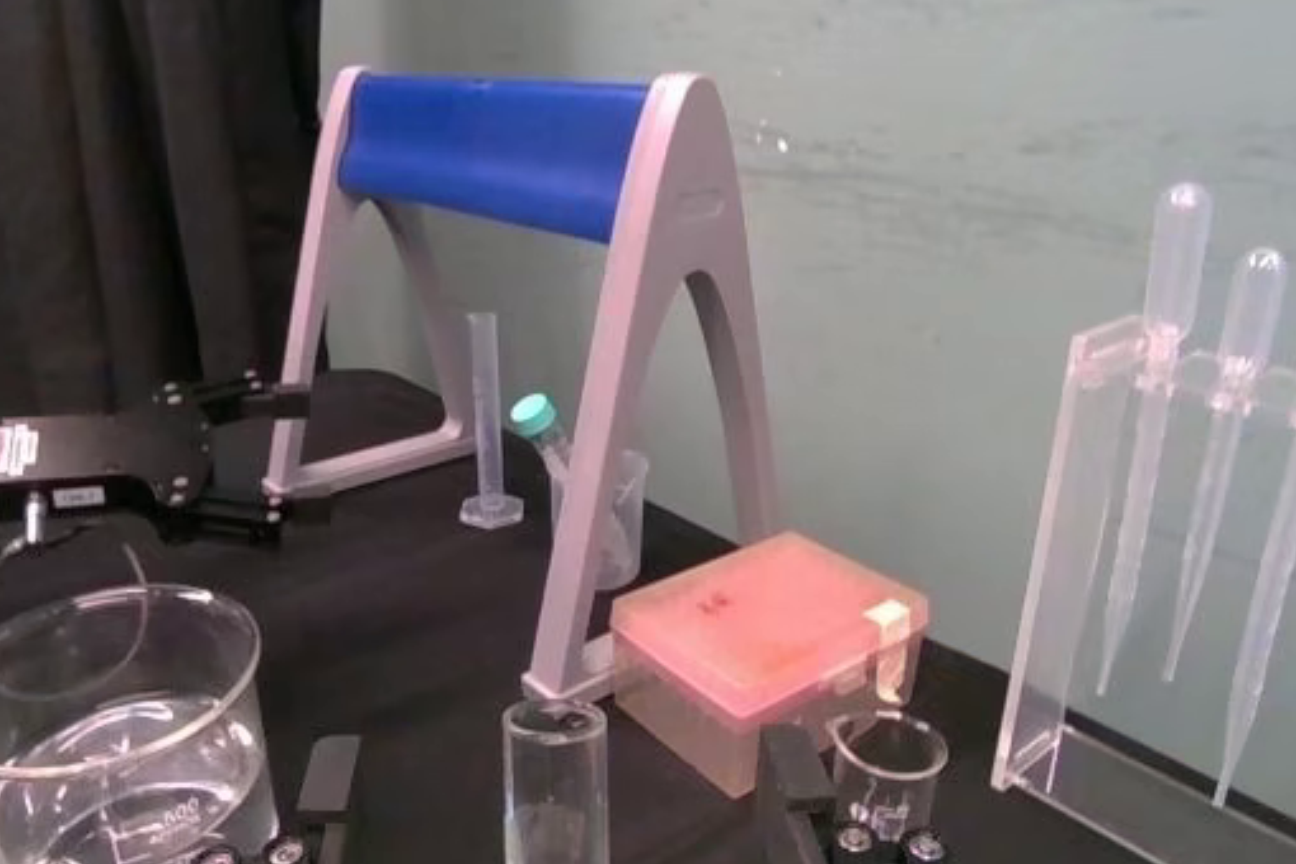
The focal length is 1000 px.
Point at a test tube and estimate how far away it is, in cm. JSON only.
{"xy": [489, 509], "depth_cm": 64.2}
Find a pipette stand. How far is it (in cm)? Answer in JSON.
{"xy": [621, 166], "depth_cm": 42.9}
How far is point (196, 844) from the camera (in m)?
0.29
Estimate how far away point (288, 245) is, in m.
1.02
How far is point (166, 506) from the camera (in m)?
0.43
